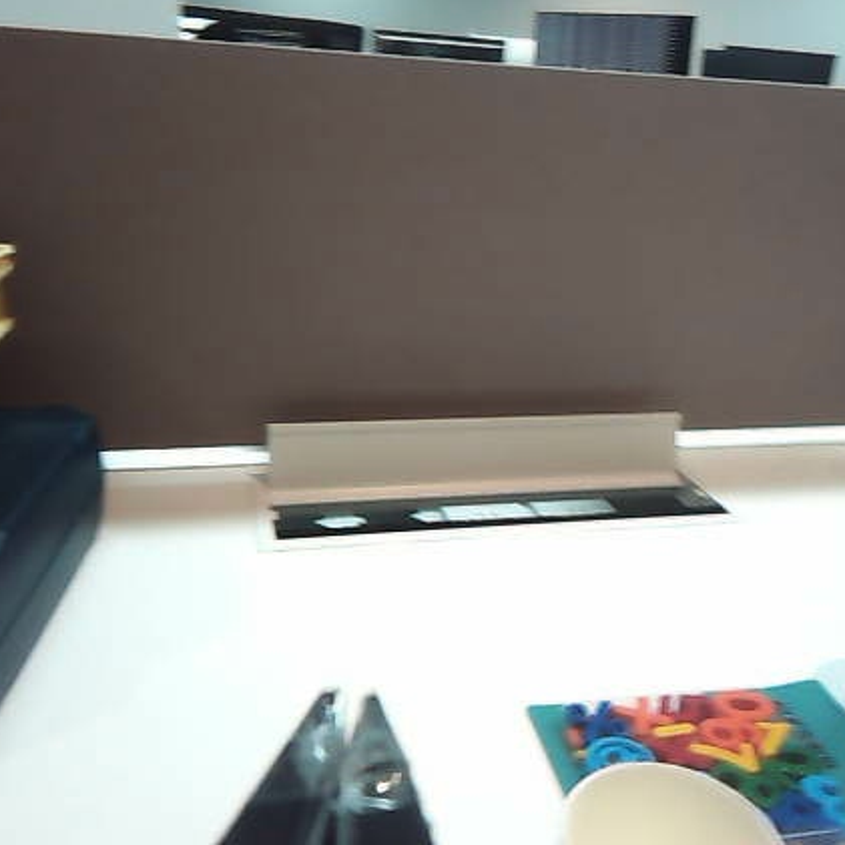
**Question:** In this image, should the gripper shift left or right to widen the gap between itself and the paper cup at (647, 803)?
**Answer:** Left.

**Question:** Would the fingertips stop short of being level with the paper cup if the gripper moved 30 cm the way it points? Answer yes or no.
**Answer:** No.

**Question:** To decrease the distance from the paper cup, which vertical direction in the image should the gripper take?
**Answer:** Down.

